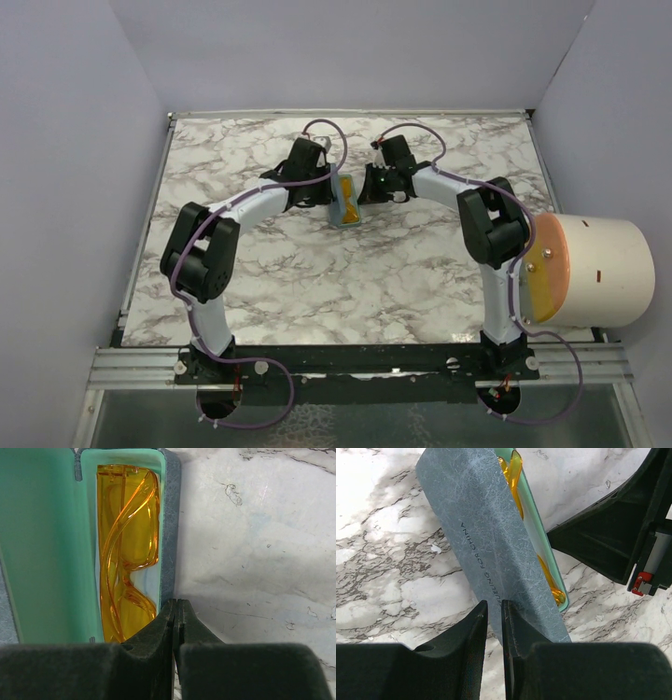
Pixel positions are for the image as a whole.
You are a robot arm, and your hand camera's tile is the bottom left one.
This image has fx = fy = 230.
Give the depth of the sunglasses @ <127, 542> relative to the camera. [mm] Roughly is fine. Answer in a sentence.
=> The camera is 150 millimetres from the sunglasses @ <127, 542>.
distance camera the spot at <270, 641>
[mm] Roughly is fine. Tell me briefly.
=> Roughly 128 millimetres.
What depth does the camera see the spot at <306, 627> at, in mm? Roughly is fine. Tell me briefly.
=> Roughly 114 millimetres from the viewpoint.
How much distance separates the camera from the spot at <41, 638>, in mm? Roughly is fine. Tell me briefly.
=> About 151 millimetres from the camera.
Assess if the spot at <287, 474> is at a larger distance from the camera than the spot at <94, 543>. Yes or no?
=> No
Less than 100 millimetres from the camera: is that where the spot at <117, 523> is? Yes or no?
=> No
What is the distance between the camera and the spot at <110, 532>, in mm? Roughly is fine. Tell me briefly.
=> Close to 151 millimetres.
